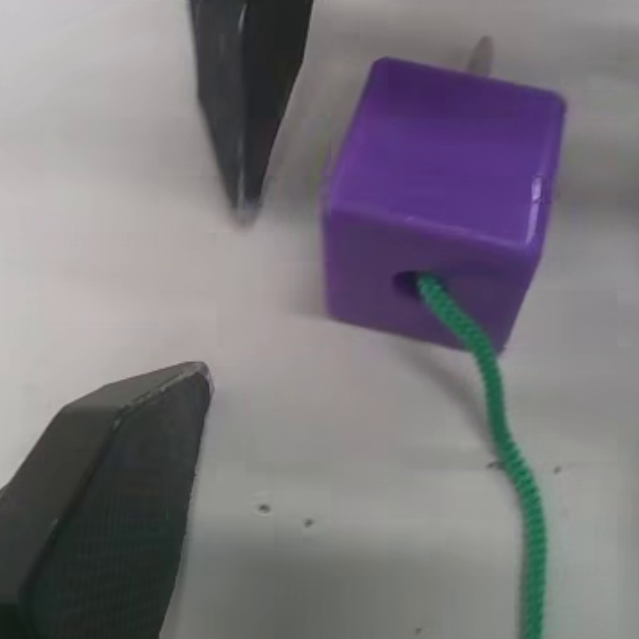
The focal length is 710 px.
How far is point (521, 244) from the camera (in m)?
0.09
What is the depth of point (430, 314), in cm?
10.1
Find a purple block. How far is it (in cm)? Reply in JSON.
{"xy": [443, 185], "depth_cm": 9.0}
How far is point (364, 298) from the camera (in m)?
0.10
